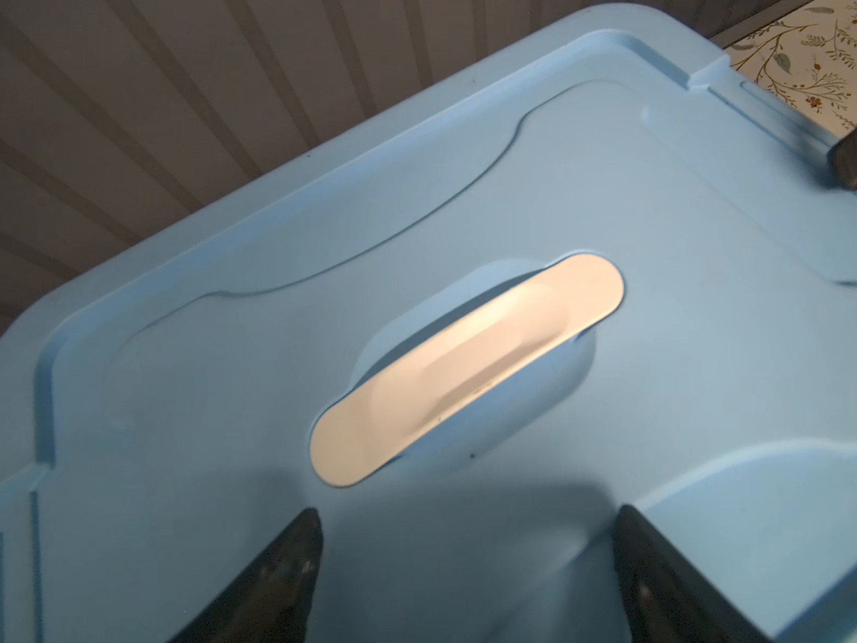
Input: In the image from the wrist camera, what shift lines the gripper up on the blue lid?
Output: right by 8.6 centimetres, then up by 2.2 centimetres
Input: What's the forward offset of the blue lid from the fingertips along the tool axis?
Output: around 1.9 centimetres
